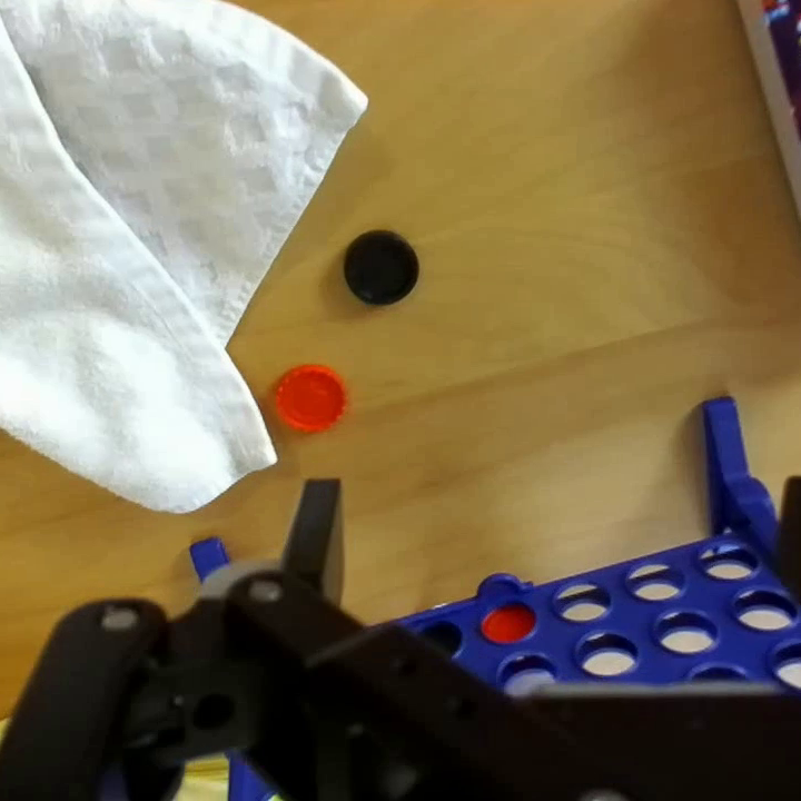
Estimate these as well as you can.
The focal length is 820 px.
The real-world width of the orange disc near (309, 396) is close to 3.3 centimeters.
The orange disc near (309, 396) lies at roughly 36.9 centimeters from the camera.
Looking through the camera, the black disc near (381, 266) is about 34.2 centimeters away.
From the lens, the white cloth near (30, 224) is about 30.0 centimeters away.
A grasp on the black disc near (381, 266) requires a jaw opening of about 3.2 centimeters.
